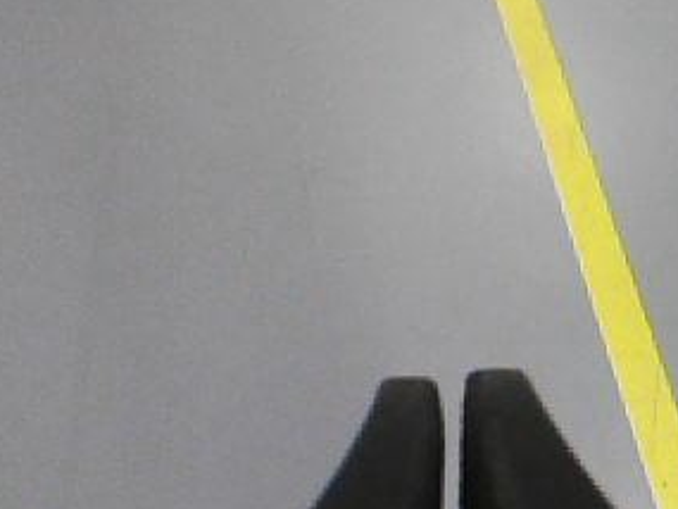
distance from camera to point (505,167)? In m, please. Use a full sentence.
The range from the camera to point (505,167) is 1.35m.
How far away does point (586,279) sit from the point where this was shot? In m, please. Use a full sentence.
By my estimate, point (586,279) is 1.28m from the camera.
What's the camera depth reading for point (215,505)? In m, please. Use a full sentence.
The distance from the camera to point (215,505) is 1.14m.
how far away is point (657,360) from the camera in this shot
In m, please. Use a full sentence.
The distance from the camera to point (657,360) is 1.23m.
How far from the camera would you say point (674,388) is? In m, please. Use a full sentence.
Point (674,388) lies at roughly 1.22m from the camera.
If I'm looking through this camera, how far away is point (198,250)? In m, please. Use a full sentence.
Point (198,250) has a depth from the camera of 1.27m.
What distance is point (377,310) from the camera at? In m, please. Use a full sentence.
Point (377,310) appears at a camera distance of 1.25m.
